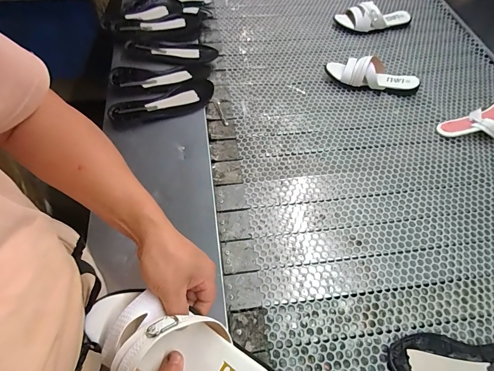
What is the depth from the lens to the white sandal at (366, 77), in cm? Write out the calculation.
Edges: (324, 67), (419, 80)
Real span across the view ~ 25.9 cm
Apparent span = sqrt((419 - 324)**2 + (80 - 67)**2) = 96 px
Focal length ~ 310 px
Distance = focal length * real span / apparent span = 310 * 25.9 / 96 = 83.6 cm
